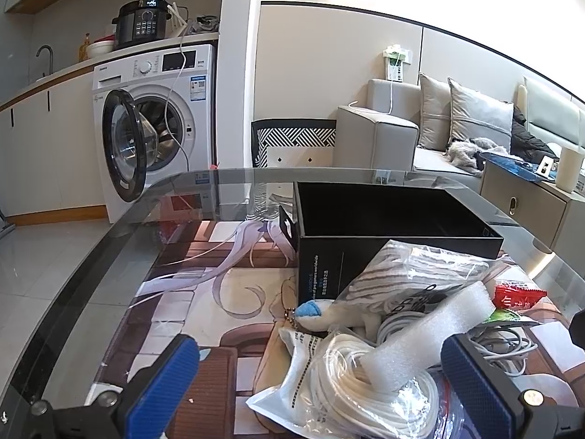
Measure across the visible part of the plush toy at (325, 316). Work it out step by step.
Actual size ≈ 6.0 cm
Edge pixels: (295, 311), (379, 326)
Apparent size = sqrt((379 - 295)^2 + (326 - 311)^2) = 85 px
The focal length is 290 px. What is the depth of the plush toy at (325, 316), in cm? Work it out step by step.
Depth = focal length * actual size / apparent size = 290 * 6.0 / 85 = 20.5 cm
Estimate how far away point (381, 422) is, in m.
0.132
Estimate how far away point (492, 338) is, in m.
0.179
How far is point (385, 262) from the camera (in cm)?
16.4
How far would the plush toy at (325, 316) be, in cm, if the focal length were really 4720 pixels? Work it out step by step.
Depth = focal length * actual size / apparent size = 4720 * 6.0 / 85 = 333.2 cm
